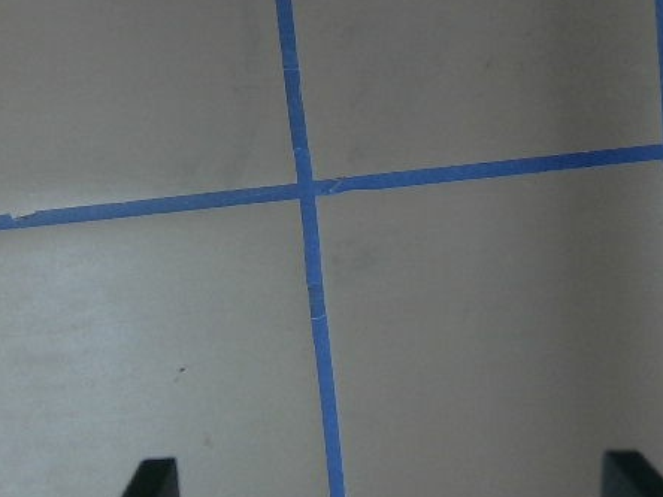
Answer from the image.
(1) How far back from the lens is the spot at (162, 363)? I need it in mm. Return JSON.
Solution: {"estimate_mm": 463}
(2) Estimate the distance from the camera to the spot at (604, 6). I need it in mm. Return JSON.
Solution: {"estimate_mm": 432}
(3) What is the distance between the spot at (115, 266) and the spot at (224, 67), measured point to point? I need it in mm. Return JSON.
Solution: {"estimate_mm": 146}
